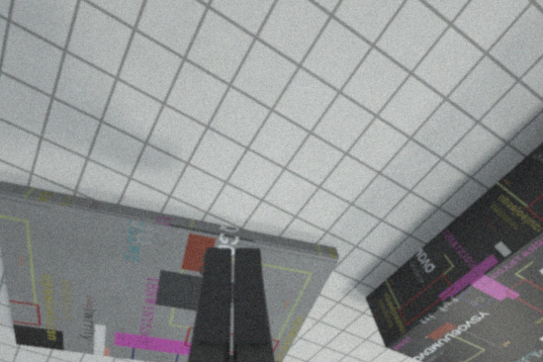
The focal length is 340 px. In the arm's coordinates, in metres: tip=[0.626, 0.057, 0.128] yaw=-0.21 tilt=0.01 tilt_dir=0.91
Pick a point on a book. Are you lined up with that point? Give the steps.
Book: pixel (135, 275)
Spot straight below the gripper: (234, 184)
Error right in the picture: about -0.057 m
Error up in the picture: about -0.057 m
Picture right, in the arm's axes = (cos(yaw), sin(yaw)) = (cos(-0.21), sin(-0.21)) = (0.978, -0.208)
Picture up, in the arm's axes = (-sin(yaw), cos(yaw)) = (0.208, 0.978)
Move = error right * picture right + error up * picture up = -0.057 * (0.978, -0.208) + (-0.057) * (0.208, 0.978) = (-0.068, -0.044) m
Target = tip + move = (0.626, 0.057) + (-0.068, -0.044) = (0.558, 0.013) m
Distance to move = sqrt((-0.068)^2 + (-0.044)^2) = 0.081 m
Lined up (within 0.02 m)? 0.081 >= 0.02, so no
